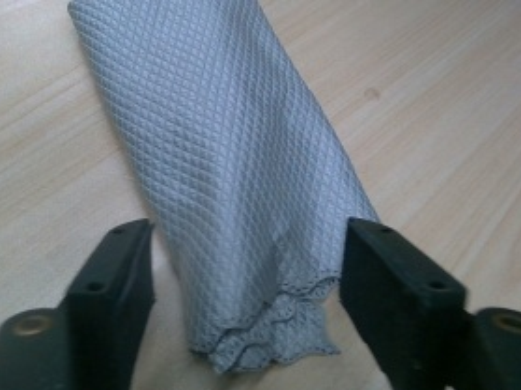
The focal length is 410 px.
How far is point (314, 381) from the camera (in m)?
0.117
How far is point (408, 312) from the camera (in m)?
0.070
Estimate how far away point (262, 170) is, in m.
0.104
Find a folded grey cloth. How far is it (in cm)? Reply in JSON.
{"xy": [225, 140], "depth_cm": 10.2}
